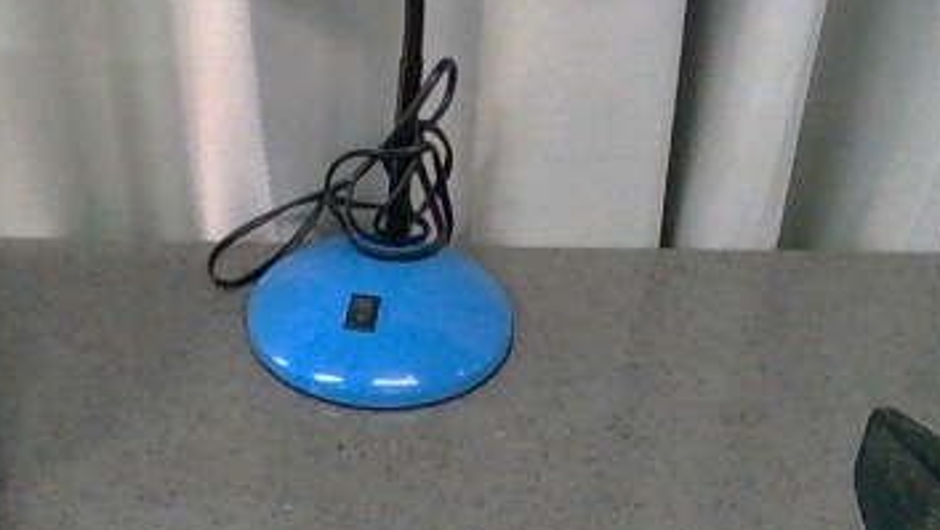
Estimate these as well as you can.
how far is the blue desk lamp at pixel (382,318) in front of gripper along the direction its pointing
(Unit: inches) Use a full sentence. The blue desk lamp at pixel (382,318) lies ahead of the gripper tips, along the gripper axis, by 13.7 in.
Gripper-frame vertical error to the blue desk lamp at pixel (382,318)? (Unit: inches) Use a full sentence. The up/down offset of the blue desk lamp at pixel (382,318) from the tool axis, in the end effector's frame, is 9.6 in down.
